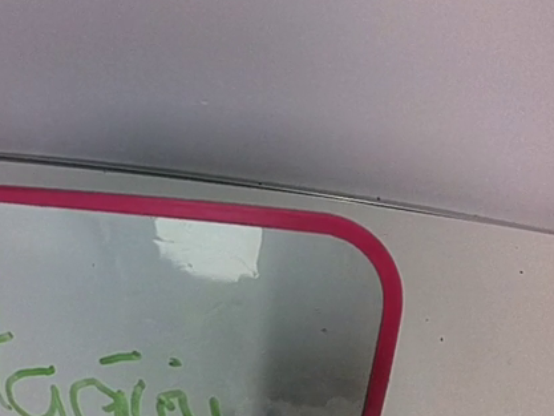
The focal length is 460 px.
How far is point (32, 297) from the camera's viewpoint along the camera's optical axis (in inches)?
5.28

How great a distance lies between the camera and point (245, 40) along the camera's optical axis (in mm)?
495

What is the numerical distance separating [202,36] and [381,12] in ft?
0.664

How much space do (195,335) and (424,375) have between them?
0.295 metres

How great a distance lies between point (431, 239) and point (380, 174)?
11.2 cm

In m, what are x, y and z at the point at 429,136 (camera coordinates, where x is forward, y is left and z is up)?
(0.520, -0.181, 0.085)

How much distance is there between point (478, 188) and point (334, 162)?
0.189 m

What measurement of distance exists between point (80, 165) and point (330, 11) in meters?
0.419

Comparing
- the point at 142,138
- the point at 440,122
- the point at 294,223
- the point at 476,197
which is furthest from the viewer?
the point at 142,138

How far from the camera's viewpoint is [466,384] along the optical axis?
35.5 cm

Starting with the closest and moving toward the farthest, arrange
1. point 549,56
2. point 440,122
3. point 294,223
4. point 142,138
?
point 294,223 < point 549,56 < point 440,122 < point 142,138

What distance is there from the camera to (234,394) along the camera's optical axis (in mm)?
131

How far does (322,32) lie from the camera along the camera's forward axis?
0.473m

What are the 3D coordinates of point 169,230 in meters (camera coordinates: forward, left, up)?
(0.132, 0.032, -0.007)

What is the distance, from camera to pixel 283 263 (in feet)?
0.427

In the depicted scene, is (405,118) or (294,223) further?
(405,118)

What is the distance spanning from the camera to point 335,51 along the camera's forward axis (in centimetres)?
48.3

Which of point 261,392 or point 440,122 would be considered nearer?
point 261,392

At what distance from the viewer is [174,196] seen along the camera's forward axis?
1.836 feet

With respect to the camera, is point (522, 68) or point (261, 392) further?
point (522, 68)

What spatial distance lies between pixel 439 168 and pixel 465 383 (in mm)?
273

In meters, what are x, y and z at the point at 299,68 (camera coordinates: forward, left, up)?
(0.504, -0.028, 0.157)

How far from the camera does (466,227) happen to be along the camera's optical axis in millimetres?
519
